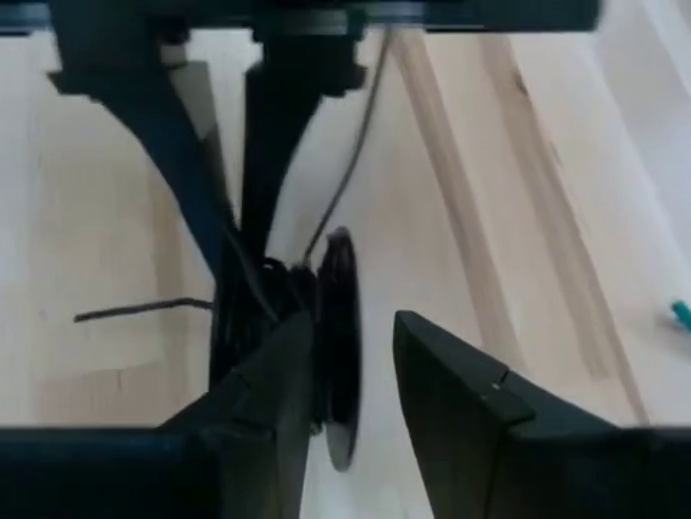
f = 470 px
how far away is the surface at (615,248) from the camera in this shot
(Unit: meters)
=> 0.206
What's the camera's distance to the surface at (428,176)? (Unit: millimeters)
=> 199
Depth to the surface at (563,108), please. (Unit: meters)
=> 0.225
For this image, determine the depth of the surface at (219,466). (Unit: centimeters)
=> 3.3
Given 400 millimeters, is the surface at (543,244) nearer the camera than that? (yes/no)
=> Yes.
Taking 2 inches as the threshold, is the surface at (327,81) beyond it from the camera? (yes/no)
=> Yes.
